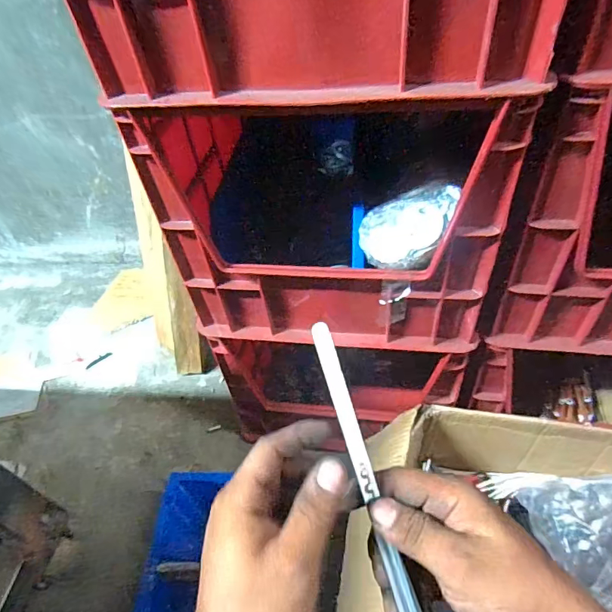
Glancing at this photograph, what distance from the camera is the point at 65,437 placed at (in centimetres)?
89.1

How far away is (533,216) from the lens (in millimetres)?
450

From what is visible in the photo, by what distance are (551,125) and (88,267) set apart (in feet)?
4.054

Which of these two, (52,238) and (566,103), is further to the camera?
(52,238)

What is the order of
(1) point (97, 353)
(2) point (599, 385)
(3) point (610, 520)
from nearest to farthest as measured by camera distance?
(3) point (610, 520), (2) point (599, 385), (1) point (97, 353)

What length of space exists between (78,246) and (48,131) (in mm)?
334

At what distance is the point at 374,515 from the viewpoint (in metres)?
0.262

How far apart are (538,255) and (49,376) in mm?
1023

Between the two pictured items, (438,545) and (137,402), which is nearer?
(438,545)

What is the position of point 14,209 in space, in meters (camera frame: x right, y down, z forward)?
(-0.783, -0.259, 1.196)

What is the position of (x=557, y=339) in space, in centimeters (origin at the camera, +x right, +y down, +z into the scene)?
(32.1, 4.3, 56.6)

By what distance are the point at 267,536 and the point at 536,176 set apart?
38.7 centimetres

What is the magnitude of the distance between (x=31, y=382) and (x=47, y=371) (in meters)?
0.039

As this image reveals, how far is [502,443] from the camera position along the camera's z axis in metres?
0.748

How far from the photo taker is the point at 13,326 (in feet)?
3.715

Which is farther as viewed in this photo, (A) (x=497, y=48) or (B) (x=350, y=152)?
(B) (x=350, y=152)

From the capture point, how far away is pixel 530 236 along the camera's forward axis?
18.41 inches

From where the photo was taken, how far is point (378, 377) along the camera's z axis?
3.154 feet

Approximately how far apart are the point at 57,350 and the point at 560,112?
1099 millimetres

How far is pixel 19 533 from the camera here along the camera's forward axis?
1.970 feet

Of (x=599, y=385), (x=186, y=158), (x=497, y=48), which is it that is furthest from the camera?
(x=599, y=385)

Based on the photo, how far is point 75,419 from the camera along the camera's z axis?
0.919 m

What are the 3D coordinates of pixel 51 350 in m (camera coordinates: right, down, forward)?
(-0.611, 0.108, 1.066)
